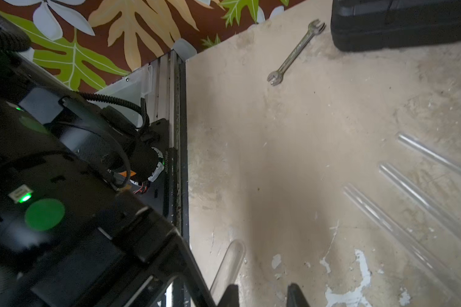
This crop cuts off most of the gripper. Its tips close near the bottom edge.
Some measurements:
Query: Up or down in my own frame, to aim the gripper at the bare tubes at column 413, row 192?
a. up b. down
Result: b. down
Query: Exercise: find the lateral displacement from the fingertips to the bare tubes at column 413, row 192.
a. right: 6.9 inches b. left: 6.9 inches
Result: a. right: 6.9 inches
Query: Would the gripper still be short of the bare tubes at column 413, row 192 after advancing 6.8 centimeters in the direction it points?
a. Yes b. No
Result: a. Yes
